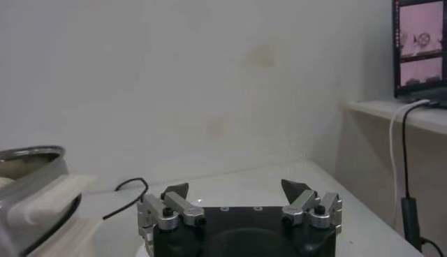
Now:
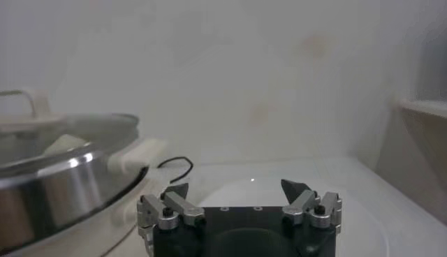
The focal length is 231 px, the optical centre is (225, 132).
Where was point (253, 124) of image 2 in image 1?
[210, 138]
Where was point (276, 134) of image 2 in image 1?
[234, 146]
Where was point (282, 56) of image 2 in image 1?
[231, 68]
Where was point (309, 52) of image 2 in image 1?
[258, 62]
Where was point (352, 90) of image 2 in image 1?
[303, 96]
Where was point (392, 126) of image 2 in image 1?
[345, 128]
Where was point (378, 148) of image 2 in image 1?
[334, 150]
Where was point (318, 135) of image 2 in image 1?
[276, 143]
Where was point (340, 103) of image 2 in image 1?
[293, 109]
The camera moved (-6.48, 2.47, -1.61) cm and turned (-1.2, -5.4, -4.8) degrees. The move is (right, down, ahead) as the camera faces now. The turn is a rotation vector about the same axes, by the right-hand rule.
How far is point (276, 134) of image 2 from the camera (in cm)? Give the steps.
In image 1: (234, 146)
Lens distortion: small
With the camera's turn undone = (234, 146) rotated by (1.2, 5.4, 4.8) degrees = (255, 143)
Disparity in x = 255 - 276 = -21 px
Pixels from centre = 255 - 225 = 30 px
Depth = (focal length * move right - pixels from centre * move ahead) / disparity = (231 * (-6.48) - 30 * (-1.61)) / (-21) = (-1496.88 - (-48.3)) / (-21) = -1448.58 / (-21) = 69.0 cm
